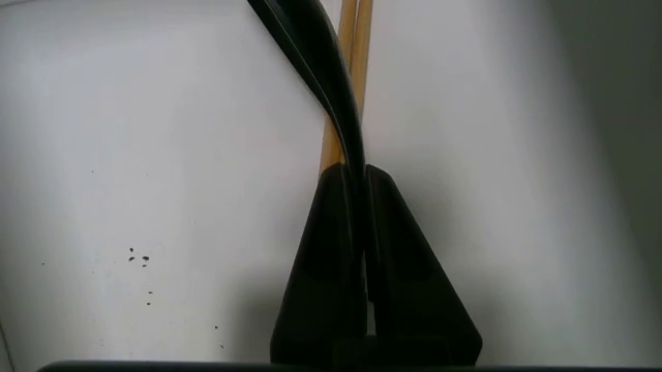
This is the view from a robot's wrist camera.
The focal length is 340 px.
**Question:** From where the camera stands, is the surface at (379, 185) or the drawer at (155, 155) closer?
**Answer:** The surface at (379, 185).

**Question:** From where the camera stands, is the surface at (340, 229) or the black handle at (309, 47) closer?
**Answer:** The surface at (340, 229).

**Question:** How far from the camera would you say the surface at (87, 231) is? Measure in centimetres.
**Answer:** 13.3 cm.

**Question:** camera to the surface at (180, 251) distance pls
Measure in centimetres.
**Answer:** 13.3 cm.

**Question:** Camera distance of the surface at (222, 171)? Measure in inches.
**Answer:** 5.3 in.

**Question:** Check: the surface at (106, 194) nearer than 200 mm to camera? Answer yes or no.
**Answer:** Yes.

